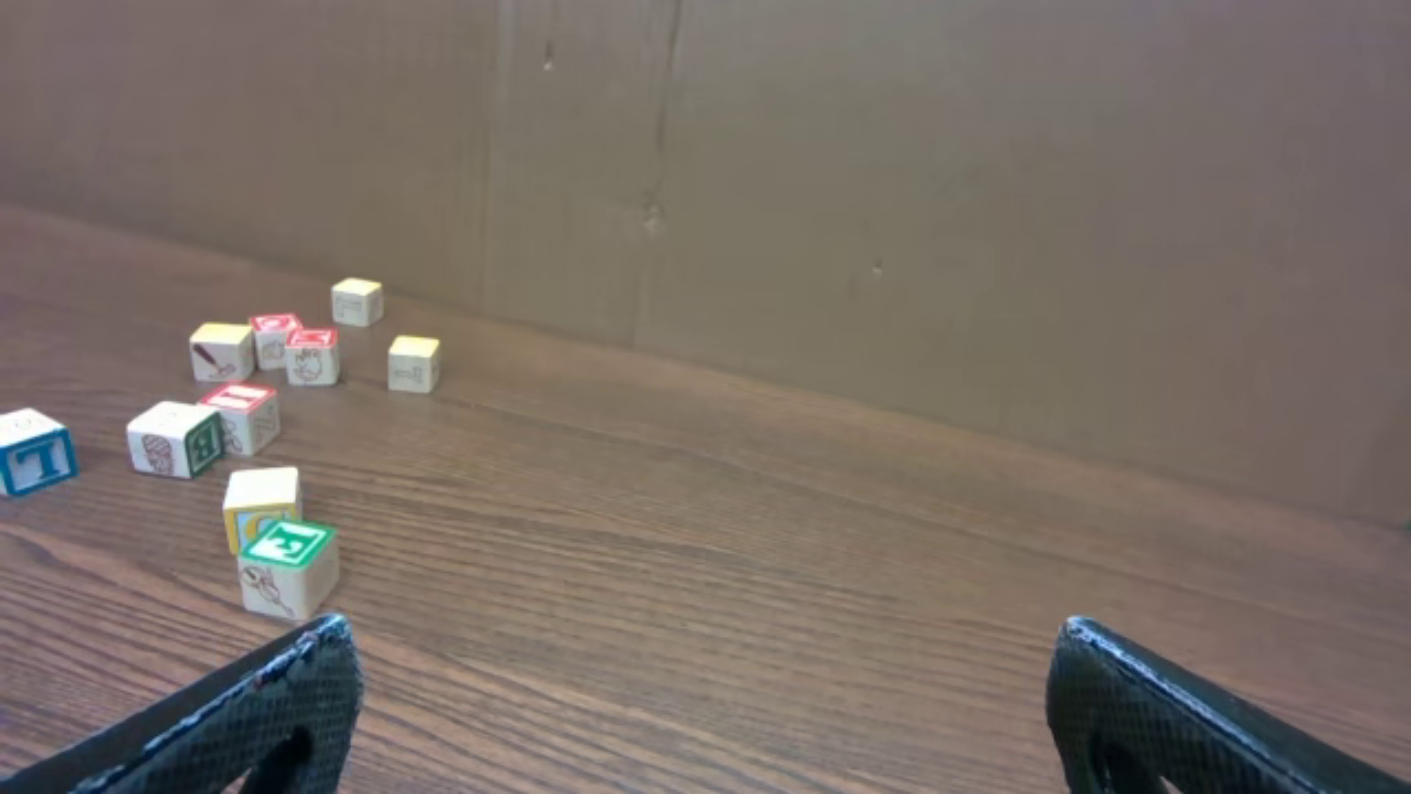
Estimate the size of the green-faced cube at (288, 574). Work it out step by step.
Physical size ~ 4.3 cm
Opposite edges: (288, 521), (288, 618)
Apparent size = 618 - 521 = 97 px
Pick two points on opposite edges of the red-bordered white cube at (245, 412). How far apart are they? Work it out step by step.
Physical size ~ 4.2 cm
Opposite edges: (232, 384), (263, 447)
Apparent size = sqrt((263 - 232)**2 + (447 - 384)**2) = 70 px
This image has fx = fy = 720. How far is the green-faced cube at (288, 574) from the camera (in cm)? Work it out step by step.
Distance = focal length * physical size / apparent size = 720 * 4.3 / 97 = 31.9 cm
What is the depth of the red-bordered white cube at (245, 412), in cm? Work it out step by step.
Distance = focal length * physical size / apparent size = 720 * 4.2 / 70 = 43.2 cm
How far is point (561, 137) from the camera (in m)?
0.59
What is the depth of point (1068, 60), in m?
0.50
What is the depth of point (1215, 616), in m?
0.43
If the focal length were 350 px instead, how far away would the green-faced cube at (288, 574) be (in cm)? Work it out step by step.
Distance = focal length * physical size / apparent size = 350 * 4.3 / 97 = 15.5 cm
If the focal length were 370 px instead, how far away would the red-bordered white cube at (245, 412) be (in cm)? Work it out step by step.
Distance = focal length * physical size / apparent size = 370 * 4.2 / 70 = 22.2 cm
